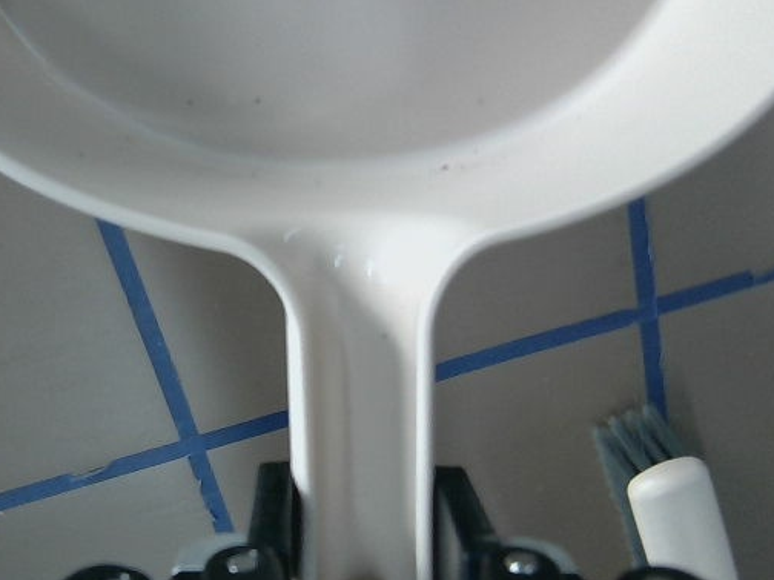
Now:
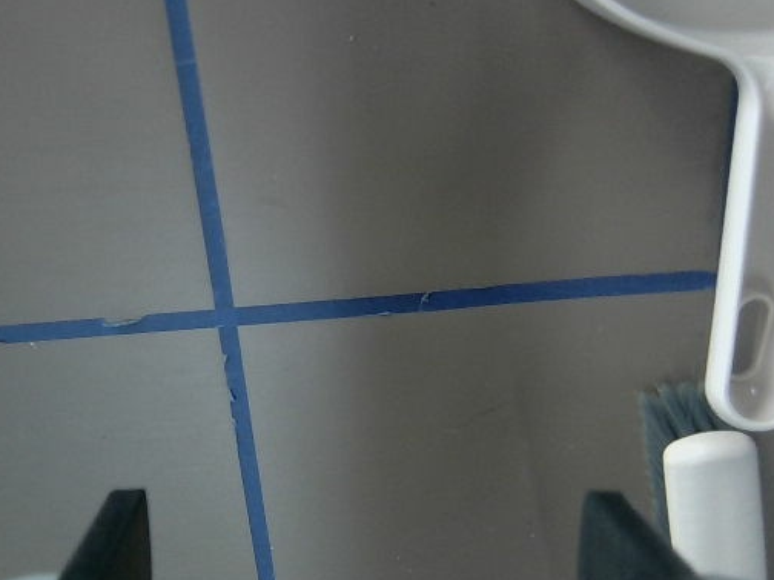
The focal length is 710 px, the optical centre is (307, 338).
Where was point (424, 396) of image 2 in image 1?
hidden
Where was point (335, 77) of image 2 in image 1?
hidden
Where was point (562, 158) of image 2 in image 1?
hidden
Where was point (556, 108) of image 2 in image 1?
hidden
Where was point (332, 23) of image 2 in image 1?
hidden
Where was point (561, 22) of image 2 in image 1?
hidden
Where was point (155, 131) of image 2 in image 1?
[87, 287]
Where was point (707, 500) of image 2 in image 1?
[674, 524]
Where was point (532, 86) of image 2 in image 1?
hidden
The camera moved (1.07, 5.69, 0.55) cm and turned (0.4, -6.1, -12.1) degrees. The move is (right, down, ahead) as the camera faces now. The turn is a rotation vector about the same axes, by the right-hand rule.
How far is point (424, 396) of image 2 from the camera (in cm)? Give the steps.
Match in image 1: hidden, so can't triangulate
Estimated depth ≈ 35.5 cm
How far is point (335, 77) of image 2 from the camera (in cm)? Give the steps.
Match in image 1: hidden, so can't triangulate
Estimated depth ≈ 31.9 cm
